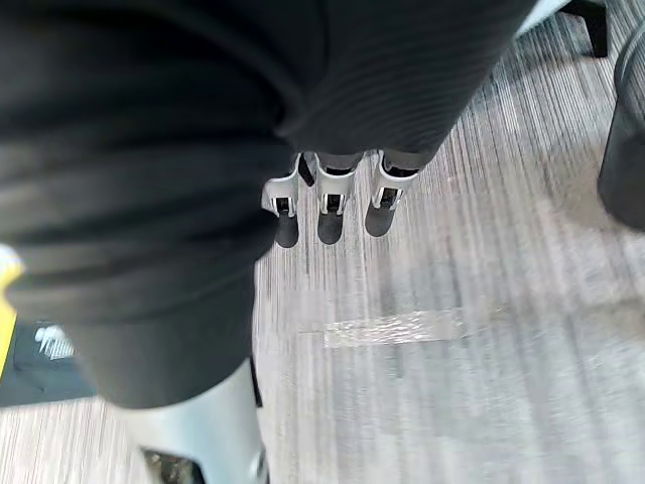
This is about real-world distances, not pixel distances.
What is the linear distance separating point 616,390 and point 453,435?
23.4cm

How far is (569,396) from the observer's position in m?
0.427

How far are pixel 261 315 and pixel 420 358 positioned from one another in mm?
414

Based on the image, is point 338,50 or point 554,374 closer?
point 338,50

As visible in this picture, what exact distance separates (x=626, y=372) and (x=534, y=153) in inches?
13.86

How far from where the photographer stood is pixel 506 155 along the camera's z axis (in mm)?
536

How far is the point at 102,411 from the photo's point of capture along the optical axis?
95.0 centimetres

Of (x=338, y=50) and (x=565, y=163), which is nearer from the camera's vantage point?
(x=338, y=50)

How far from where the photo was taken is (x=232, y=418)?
0.213ft

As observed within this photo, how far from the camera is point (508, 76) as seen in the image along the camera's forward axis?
0.560 m

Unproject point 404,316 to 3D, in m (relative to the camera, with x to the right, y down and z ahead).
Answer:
(0.176, 0.119, 0.582)

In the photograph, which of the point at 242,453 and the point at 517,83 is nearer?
the point at 242,453

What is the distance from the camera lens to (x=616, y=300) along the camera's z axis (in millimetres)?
419

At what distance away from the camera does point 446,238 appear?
56.6 cm

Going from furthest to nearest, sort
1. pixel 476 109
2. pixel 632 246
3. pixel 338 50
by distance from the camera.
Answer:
pixel 476 109 > pixel 632 246 > pixel 338 50

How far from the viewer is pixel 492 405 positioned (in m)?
0.475

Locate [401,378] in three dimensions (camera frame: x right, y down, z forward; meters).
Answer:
(0.165, 0.231, 0.563)

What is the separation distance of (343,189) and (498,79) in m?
0.627

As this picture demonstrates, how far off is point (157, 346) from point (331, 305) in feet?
2.099

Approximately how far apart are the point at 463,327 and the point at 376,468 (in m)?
0.304

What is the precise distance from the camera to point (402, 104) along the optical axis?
2.65 inches

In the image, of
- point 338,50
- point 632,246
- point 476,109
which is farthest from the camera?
point 476,109

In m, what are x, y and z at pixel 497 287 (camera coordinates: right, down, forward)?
(0.307, 0.056, 0.504)
